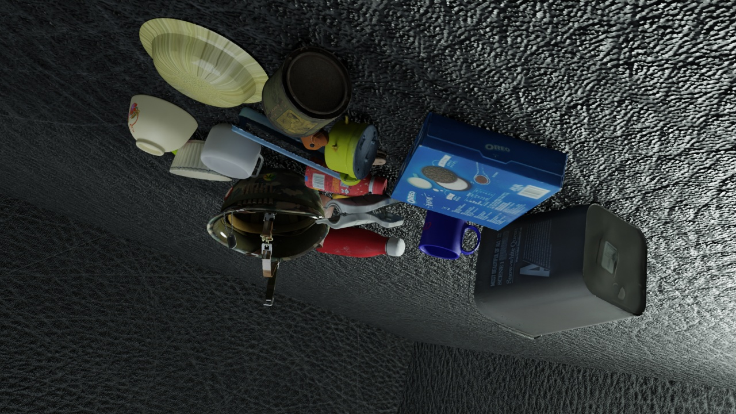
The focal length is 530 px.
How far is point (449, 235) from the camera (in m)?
0.975
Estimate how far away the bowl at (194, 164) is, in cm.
100.3
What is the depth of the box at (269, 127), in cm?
85.0
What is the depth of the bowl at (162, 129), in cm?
92.9
